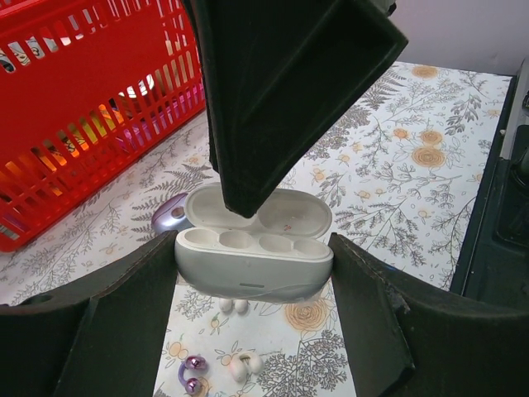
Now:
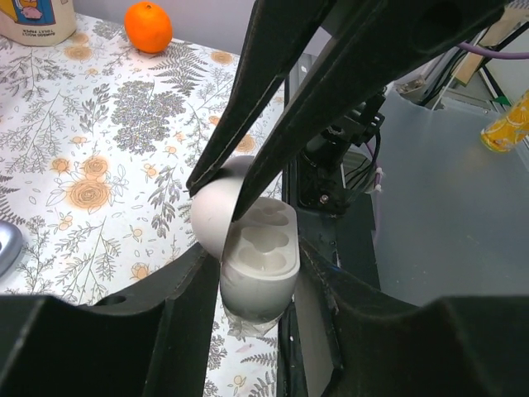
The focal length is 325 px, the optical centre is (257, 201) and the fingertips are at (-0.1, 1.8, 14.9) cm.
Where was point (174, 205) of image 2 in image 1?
[333, 210]
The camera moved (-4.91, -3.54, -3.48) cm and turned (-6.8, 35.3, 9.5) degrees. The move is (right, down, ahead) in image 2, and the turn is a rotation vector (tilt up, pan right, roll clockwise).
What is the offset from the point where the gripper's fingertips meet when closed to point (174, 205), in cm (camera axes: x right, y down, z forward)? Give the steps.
Same point in image 1: (333, 210)
Lens distortion: small
Without the rotation = (333, 210) rotated by (6.8, -35.3, -9.5) degrees = (122, 174)
Parallax in x = 122 - 174 = -52 px
Pixels from centre = 122 - 257 = -135 px
Depth = (focal length * move right - pixels from centre * move ahead) / parallax = (325 * (-4.91) - (-135) * (-3.48)) / (-52) = (-1595.75 - 469.8) / (-52) = -2065.55 / (-52) = 39.7 cm
Right of the camera = (x - centre x) * depth / focal length = (174 - 257) * 39.7 / 325 = -10.1 cm
Down from the camera = (y - centre y) * depth / focal length = (205 - 201) * 39.7 / 325 = 0.5 cm
From the fingertips = (right, down, depth) - fingertips = (-10.1, 0.5, 39.7) - (-0.1, 1.8, 14.9) = (-10.0, -1.3, 24.8) cm
Between the fingers? no
